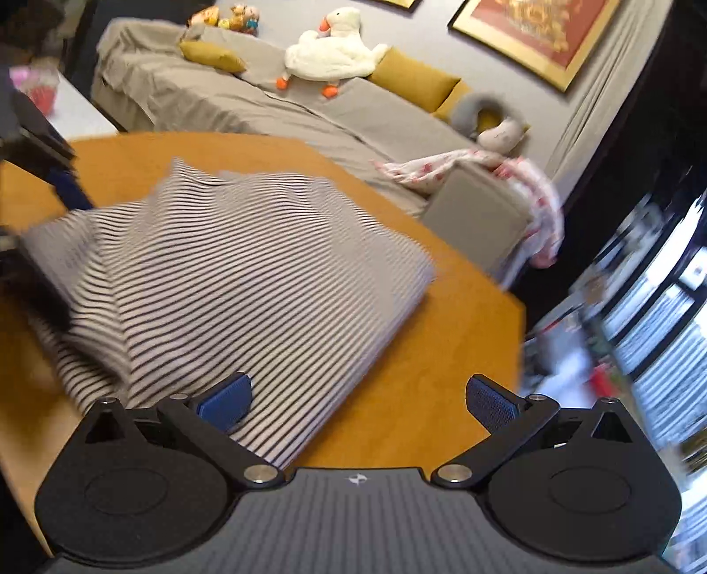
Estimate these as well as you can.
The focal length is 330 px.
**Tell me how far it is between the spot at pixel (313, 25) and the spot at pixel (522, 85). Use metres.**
1.237m

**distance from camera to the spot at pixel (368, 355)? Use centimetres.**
19.2cm

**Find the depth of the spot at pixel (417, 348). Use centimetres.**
27.9cm

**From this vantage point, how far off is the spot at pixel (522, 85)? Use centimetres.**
118.5cm

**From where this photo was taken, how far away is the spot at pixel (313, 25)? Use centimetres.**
142.9cm

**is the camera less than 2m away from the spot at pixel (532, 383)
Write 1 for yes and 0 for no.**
1

